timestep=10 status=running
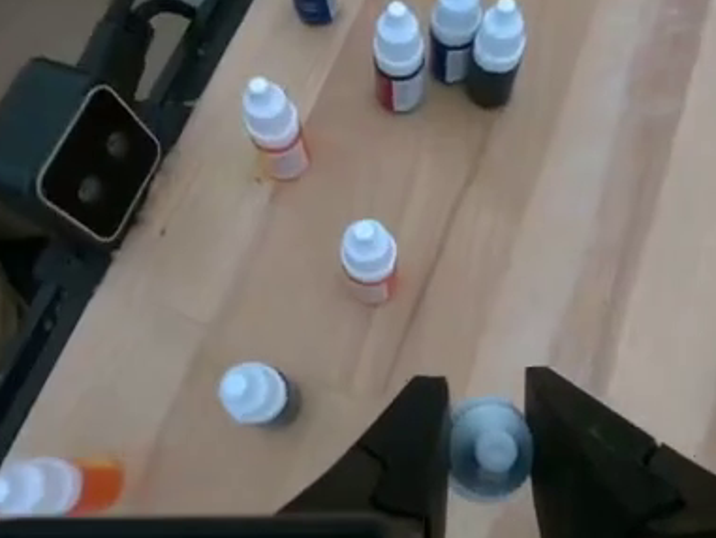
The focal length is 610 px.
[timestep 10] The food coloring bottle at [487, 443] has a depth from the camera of 9.4 cm.
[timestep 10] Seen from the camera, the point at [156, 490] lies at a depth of 20.9 cm.
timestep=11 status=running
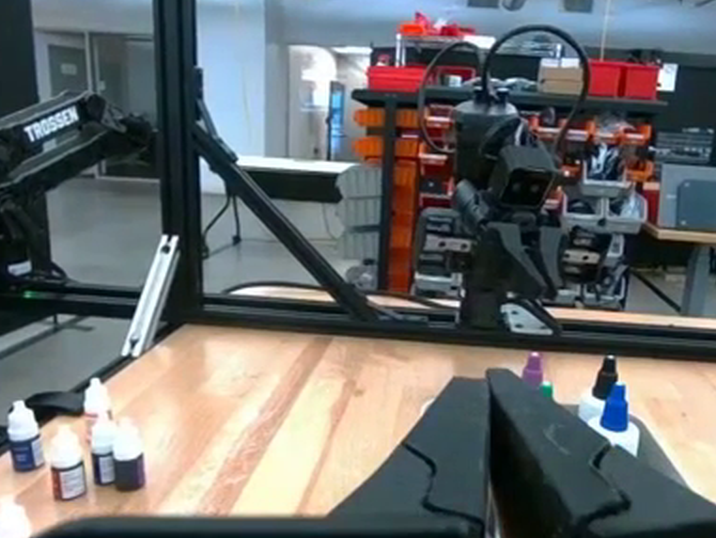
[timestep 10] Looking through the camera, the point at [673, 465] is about 6.4 cm away.
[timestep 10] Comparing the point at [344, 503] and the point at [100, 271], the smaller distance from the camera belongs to the point at [344, 503].
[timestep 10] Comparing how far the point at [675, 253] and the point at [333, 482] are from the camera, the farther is the point at [675, 253].
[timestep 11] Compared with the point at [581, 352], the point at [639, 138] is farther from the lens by 136.2 cm.
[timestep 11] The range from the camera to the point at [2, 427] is 214.0 cm.
